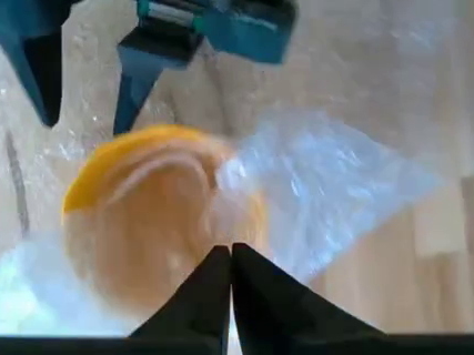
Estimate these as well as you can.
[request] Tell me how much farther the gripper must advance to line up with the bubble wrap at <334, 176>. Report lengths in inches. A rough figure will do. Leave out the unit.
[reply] 6
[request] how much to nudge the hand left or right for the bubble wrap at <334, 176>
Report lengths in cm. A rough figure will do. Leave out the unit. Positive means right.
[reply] +8
